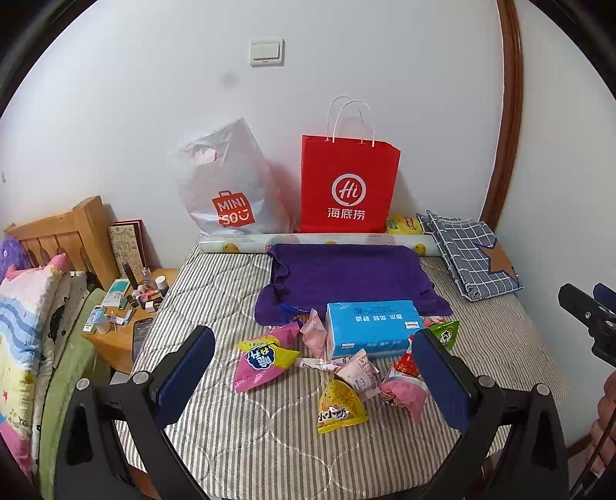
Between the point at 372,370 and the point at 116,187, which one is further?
the point at 116,187

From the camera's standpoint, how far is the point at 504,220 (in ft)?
2.111

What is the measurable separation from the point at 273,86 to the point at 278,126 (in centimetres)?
11.9

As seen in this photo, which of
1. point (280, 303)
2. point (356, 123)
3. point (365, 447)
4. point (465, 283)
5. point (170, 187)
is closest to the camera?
point (365, 447)

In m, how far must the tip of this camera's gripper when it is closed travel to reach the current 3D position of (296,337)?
0.273

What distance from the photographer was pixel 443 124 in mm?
558

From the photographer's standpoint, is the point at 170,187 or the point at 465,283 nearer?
the point at 465,283

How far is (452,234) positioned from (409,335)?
440 mm

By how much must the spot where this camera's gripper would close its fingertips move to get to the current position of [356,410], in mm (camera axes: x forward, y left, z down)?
(131, -57, 160)

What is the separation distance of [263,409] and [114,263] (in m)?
0.843

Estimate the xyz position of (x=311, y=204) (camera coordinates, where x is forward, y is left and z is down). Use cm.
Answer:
(58.2, 0.4, -14.5)

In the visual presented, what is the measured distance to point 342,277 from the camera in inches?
20.64

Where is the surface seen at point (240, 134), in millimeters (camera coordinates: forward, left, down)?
(423, 150, -264)

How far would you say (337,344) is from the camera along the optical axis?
0.321 m

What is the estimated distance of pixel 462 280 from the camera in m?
0.500

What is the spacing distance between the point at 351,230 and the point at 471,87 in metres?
0.641

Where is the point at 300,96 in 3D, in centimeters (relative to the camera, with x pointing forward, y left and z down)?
(51.7, 3.2, -43.9)

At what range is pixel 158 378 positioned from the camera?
0.063 metres

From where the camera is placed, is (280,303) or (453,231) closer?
(280,303)

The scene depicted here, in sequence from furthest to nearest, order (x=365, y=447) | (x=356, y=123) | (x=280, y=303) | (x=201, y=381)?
(x=356, y=123) → (x=280, y=303) → (x=201, y=381) → (x=365, y=447)

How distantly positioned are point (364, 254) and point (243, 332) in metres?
0.345

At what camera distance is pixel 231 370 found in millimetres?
327

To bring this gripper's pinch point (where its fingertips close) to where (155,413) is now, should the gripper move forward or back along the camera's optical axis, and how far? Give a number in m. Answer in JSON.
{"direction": "back", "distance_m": 0.078}

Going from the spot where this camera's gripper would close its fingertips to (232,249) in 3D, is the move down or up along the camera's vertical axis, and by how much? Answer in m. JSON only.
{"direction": "up", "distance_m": 0.065}

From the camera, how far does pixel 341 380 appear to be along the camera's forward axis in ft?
0.966

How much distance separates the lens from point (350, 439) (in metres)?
0.249

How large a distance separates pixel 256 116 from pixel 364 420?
705 millimetres
